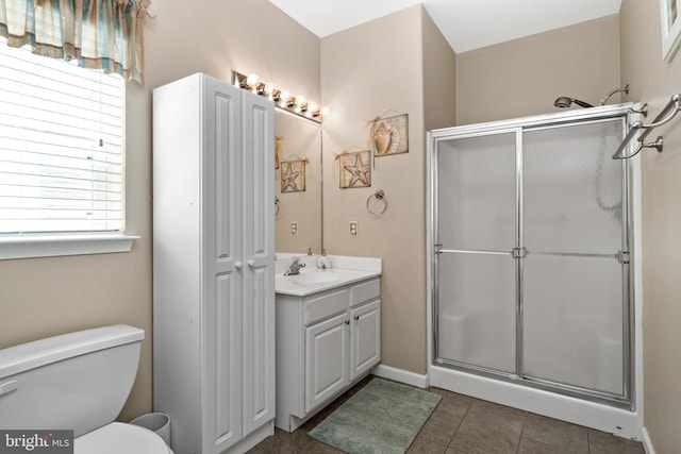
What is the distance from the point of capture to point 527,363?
93.0 inches

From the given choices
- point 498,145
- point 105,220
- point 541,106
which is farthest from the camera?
point 541,106

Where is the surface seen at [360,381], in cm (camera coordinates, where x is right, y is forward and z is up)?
(15, 269, -116)

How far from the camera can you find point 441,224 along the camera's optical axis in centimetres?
268

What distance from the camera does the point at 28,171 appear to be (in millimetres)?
1441

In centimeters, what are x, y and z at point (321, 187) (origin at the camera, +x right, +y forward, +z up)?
(-16, 306, 34)

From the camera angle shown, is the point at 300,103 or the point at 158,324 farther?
the point at 300,103

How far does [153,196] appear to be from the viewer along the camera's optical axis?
181 cm

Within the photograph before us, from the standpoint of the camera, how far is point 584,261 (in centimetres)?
220

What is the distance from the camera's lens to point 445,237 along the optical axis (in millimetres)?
2662

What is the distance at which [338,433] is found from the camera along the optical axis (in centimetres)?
205

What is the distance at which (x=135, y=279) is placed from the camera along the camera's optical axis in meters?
1.76

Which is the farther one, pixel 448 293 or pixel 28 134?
pixel 448 293

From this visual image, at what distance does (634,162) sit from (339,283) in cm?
183

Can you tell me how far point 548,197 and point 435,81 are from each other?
126 cm

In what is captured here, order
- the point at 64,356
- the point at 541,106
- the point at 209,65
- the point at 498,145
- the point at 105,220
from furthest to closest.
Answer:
1. the point at 541,106
2. the point at 498,145
3. the point at 209,65
4. the point at 105,220
5. the point at 64,356

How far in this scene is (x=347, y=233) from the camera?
2.95m

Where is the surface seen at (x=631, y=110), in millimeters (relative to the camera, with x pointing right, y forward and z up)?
(1629, 2004, 655)

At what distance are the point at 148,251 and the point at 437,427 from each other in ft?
6.24

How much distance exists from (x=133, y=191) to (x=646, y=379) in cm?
282

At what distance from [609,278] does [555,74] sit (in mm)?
1761

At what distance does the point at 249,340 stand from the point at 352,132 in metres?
1.83
